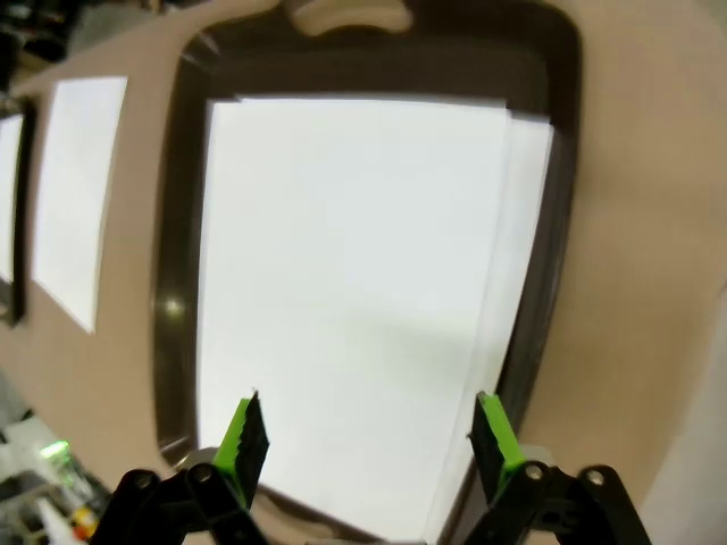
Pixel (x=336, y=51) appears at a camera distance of 9 inches.
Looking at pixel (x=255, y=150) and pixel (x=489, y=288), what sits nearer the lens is pixel (x=489, y=288).
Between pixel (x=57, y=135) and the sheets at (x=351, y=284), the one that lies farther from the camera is pixel (x=57, y=135).
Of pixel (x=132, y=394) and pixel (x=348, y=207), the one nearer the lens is pixel (x=348, y=207).
